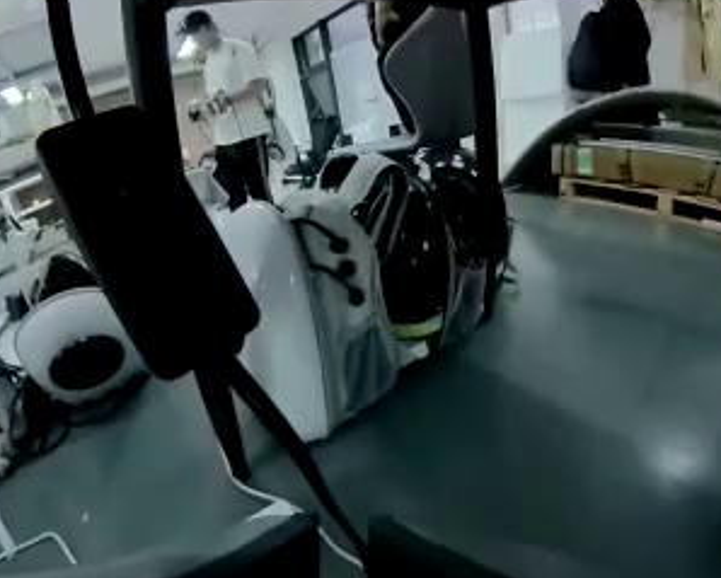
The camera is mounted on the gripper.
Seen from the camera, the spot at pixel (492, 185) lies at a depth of 0.7 m.
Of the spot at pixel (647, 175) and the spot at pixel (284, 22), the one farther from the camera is the spot at pixel (284, 22).
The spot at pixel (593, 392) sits 0.6 m from the camera.
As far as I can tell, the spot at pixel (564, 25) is 2.1 m from the camera.
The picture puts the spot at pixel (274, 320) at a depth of 0.5 m.
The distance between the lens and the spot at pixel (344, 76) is 4.7 m.
